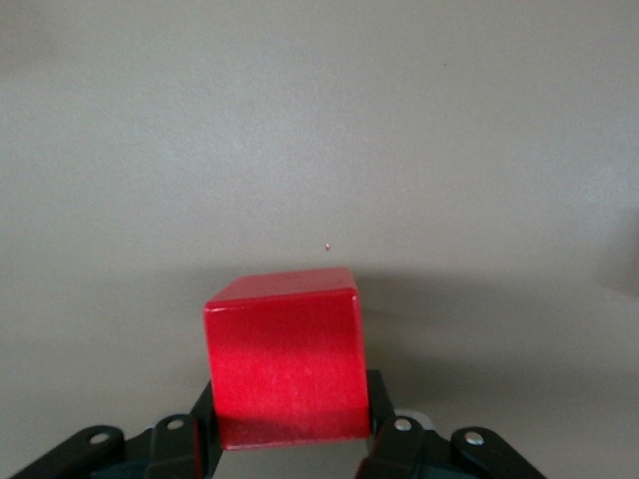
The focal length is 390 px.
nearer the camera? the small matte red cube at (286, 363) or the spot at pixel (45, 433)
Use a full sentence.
In the depth comparison of the small matte red cube at (286, 363) and the spot at pixel (45, 433), the closer one is the small matte red cube at (286, 363).
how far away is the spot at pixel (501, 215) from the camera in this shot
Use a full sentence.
From the lens, the spot at pixel (501, 215) is about 23.7 cm away.
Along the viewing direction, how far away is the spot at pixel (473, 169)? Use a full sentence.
The distance from the camera to the spot at pixel (473, 169) is 23.4 cm.
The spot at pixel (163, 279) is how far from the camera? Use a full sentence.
The spot at pixel (163, 279) has a depth from the camera of 23.2 cm.
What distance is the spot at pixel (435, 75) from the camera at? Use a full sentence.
The camera sees the spot at pixel (435, 75) at a depth of 22.9 cm.
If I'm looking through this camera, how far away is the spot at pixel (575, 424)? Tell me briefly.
The spot at pixel (575, 424) sits 24.8 cm from the camera.
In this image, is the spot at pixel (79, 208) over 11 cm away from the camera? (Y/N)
Y.
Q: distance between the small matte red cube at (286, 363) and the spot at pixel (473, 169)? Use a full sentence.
The straight-line distance between the small matte red cube at (286, 363) and the spot at pixel (473, 169) is 17.3 cm.
